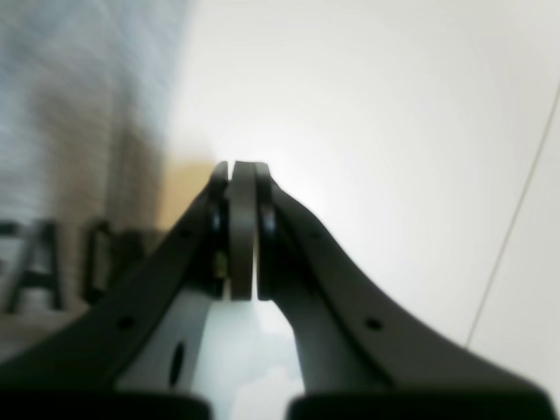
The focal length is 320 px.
nearer item, the spot at <53, 31> vs the spot at <419, 47>:
The spot at <53, 31>.
less depth (the spot at <297, 281> vs the spot at <455, 222>):
The spot at <297, 281>.
the spot at <151, 211> depth from viewpoint:
0.158m.
